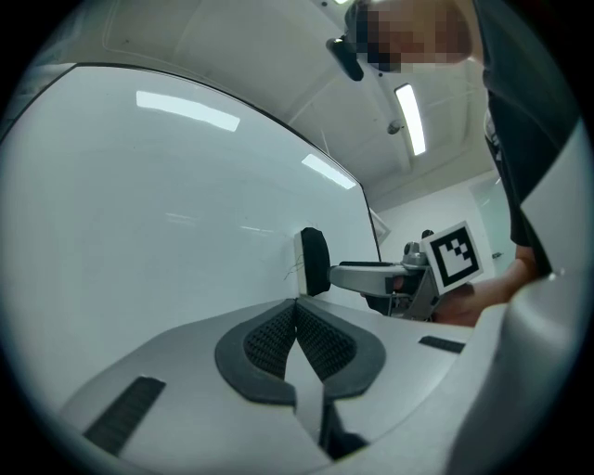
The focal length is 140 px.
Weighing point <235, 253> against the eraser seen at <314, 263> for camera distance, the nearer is point <235, 253>.
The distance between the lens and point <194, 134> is 18 cm.
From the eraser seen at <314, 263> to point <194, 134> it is 31 cm.
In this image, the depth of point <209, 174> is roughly 19 cm.
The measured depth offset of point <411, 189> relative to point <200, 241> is 240 cm.
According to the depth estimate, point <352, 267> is 17 cm from the camera.
